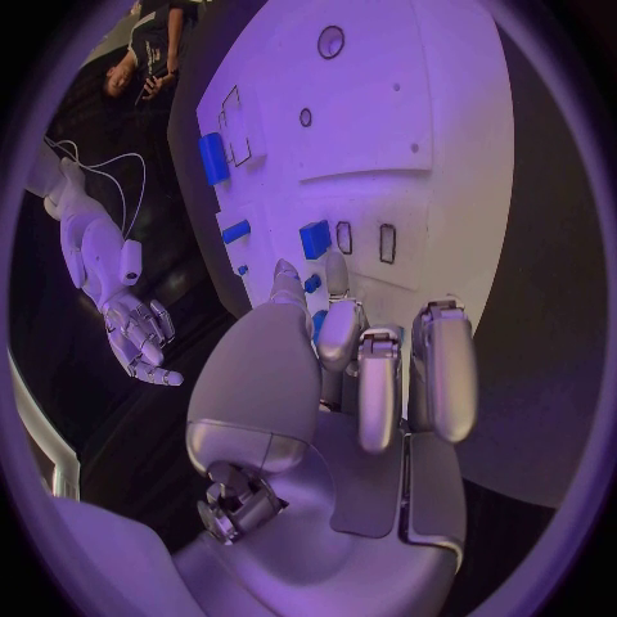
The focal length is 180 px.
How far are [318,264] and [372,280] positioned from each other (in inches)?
2.51

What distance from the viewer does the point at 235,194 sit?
22.6cm

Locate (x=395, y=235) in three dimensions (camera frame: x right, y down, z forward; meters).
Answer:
(0.061, -0.042, 0.114)

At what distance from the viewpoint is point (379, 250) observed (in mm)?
129

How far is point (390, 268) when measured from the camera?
0.13 meters

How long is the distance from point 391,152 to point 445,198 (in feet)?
0.13

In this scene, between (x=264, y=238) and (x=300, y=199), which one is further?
(x=264, y=238)

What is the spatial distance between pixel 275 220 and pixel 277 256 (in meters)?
0.05

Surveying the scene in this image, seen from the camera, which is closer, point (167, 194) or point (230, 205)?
point (230, 205)

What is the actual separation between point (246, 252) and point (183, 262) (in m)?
1.09

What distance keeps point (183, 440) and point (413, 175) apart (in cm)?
95.1

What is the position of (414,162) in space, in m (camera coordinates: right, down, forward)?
(0.061, -0.069, 0.079)

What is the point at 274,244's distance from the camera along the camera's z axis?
227 mm

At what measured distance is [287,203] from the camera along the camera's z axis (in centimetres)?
17.3

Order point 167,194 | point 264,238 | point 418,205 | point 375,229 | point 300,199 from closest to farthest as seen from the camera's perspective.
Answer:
point 418,205, point 375,229, point 300,199, point 264,238, point 167,194

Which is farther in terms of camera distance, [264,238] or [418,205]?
[264,238]

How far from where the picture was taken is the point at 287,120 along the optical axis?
0.388 ft

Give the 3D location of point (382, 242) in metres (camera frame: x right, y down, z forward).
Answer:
(0.054, -0.041, 0.124)

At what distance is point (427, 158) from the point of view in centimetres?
7.3

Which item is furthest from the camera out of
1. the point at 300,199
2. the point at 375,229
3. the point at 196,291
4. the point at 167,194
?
the point at 196,291

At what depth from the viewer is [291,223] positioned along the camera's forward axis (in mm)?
184

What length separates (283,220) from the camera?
19.0 centimetres

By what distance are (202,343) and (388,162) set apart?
1193mm
